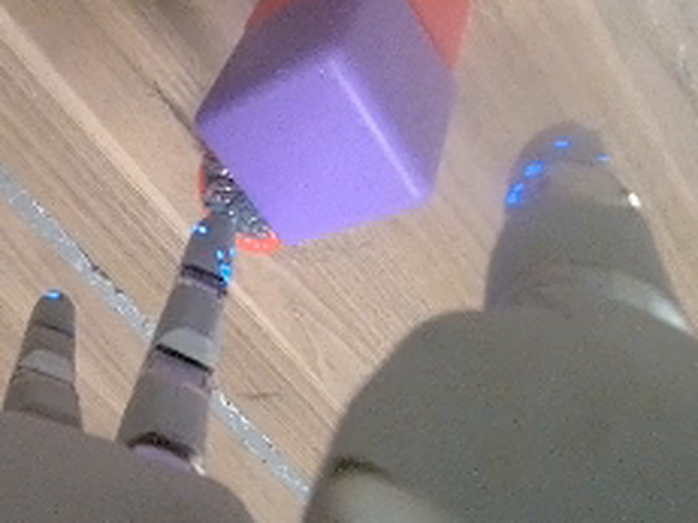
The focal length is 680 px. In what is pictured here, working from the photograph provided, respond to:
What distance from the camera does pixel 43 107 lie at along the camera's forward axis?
0.892 ft

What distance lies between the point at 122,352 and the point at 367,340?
157 millimetres

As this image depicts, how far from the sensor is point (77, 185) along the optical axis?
0.303 m

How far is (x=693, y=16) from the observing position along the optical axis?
20.6 centimetres

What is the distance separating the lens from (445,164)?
0.252m

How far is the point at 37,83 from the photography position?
265 millimetres

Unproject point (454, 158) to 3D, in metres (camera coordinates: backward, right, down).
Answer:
(-0.250, 0.032, -0.032)

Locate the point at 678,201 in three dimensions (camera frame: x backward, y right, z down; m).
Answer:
(-0.245, 0.093, -0.017)

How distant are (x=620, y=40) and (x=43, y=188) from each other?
0.239 meters

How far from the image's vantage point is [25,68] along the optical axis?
0.260 m

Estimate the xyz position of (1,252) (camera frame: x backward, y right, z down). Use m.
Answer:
(-0.355, -0.199, -0.005)

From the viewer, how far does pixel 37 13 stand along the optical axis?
0.241 m

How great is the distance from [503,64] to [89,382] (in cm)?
32.7

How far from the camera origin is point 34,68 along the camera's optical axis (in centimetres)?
25.9

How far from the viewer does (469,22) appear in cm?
21.6

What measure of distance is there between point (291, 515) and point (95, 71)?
1.050ft
